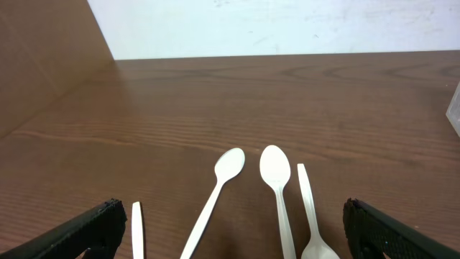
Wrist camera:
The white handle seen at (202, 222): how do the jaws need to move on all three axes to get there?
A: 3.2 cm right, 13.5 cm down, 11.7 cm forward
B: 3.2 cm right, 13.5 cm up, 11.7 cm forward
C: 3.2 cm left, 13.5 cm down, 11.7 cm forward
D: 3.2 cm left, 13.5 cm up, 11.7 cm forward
C: 3.2 cm left, 13.5 cm down, 11.7 cm forward
